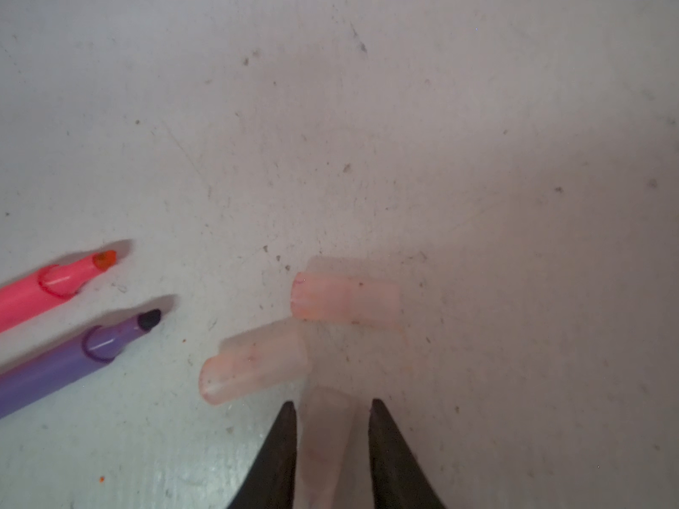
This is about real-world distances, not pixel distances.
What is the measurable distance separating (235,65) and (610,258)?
0.16 m

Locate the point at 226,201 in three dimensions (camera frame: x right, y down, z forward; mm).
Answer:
(-46, -20, 113)

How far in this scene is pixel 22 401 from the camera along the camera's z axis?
10.1 centimetres

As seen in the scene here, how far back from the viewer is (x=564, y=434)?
3.82 inches

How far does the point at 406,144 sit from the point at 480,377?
0.08m

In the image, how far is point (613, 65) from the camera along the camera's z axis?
0.11 metres

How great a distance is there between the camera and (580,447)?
0.316ft

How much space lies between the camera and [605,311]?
10.0 cm

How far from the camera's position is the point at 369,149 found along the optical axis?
112 millimetres

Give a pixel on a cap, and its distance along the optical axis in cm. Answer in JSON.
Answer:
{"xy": [326, 441], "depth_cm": 10.2}

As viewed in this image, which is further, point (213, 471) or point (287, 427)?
point (213, 471)

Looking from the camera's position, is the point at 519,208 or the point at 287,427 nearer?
the point at 287,427

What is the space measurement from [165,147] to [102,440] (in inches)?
4.40

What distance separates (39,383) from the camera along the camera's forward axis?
99 millimetres

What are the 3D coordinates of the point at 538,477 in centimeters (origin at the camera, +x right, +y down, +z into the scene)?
(6.5, 6.8, 9.6)

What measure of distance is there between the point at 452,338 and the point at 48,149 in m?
0.19

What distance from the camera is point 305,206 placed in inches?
4.37
